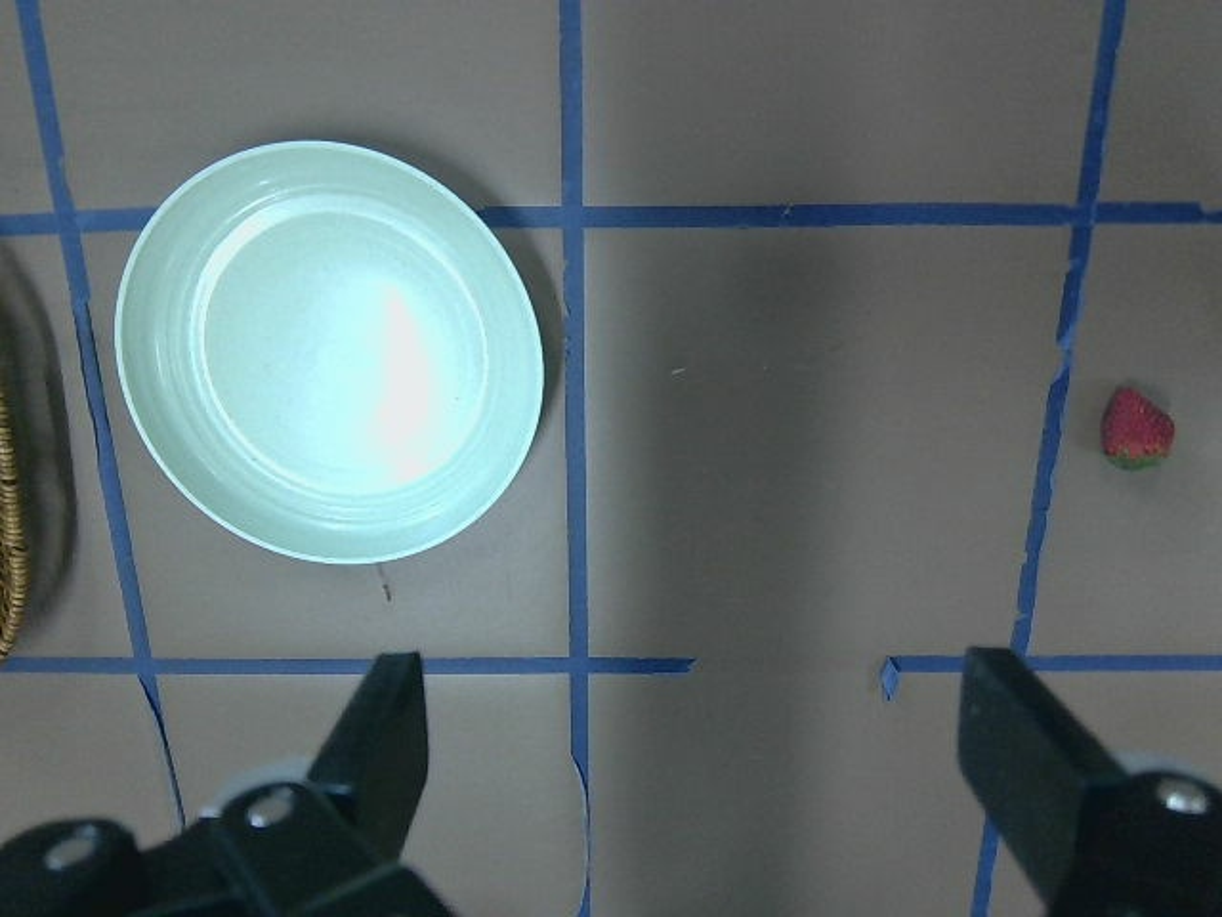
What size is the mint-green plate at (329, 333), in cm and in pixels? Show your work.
True size ≈ 19.4 cm
Opposite edges: (117, 352), (539, 352)
Size in pixels = 539 - 117 = 422 px
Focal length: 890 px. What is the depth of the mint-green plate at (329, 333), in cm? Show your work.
Depth = focal length * true size / size in pixels = 890 * 19.4 / 422 = 40.9 cm
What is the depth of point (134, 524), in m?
0.461
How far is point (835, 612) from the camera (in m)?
0.475
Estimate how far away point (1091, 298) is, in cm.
42.5
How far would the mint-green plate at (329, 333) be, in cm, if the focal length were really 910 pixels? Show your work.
Depth = focal length * true size / size in pixels = 910 * 19.4 / 422 = 41.8 cm
